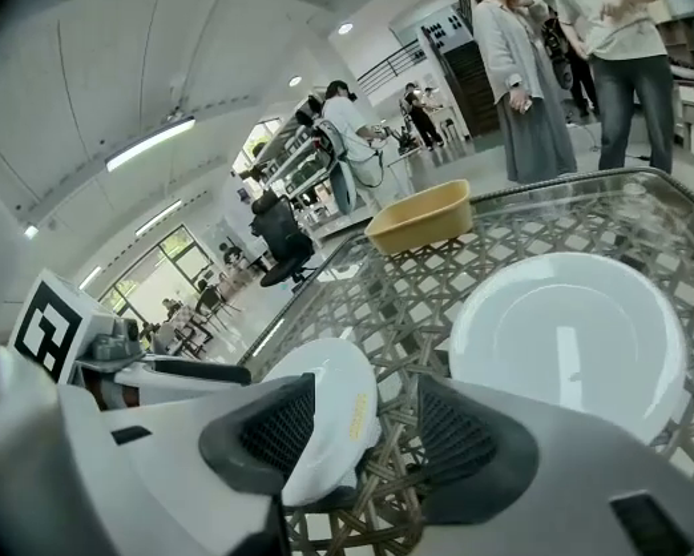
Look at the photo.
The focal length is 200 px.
the spot at (387, 390) range from camera: 0.15 meters
the spot at (261, 407)/the spot at (355, 131) farther from lens: the spot at (355, 131)
the spot at (261, 407) / the spot at (387, 390) distance: 0.12 meters
